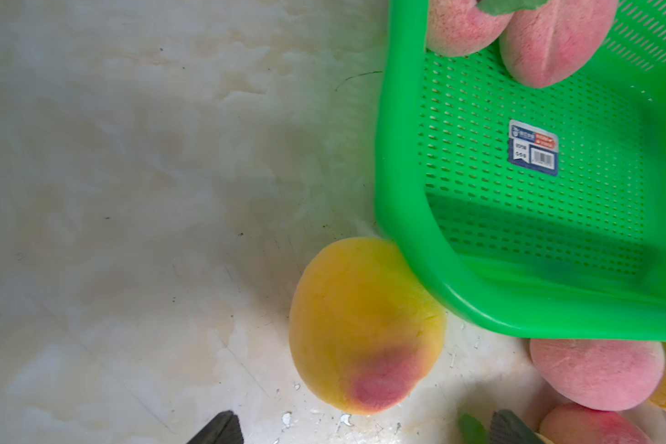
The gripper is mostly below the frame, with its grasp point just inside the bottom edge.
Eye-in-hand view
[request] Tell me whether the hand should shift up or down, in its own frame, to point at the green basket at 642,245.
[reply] down
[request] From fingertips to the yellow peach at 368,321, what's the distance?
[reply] 36 millimetres
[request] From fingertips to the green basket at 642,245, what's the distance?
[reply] 349 millimetres
